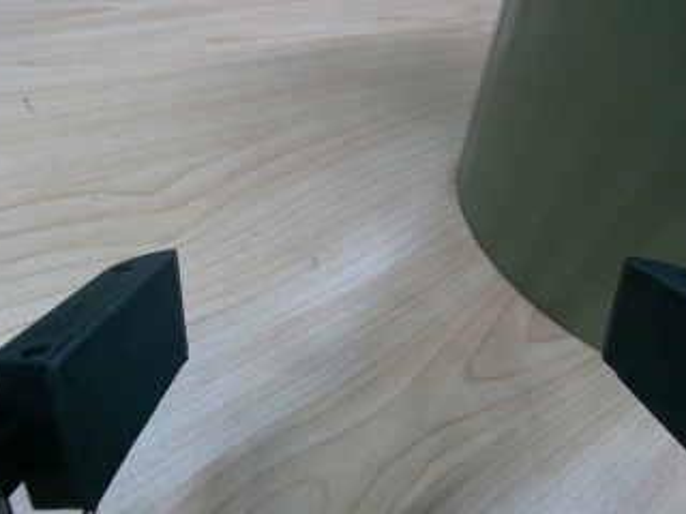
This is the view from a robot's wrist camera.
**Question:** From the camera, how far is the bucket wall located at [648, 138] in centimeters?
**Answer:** Around 11.0cm.

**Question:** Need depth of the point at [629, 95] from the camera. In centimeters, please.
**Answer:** Roughly 11.0cm.

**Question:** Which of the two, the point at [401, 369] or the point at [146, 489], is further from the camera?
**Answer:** the point at [401, 369]

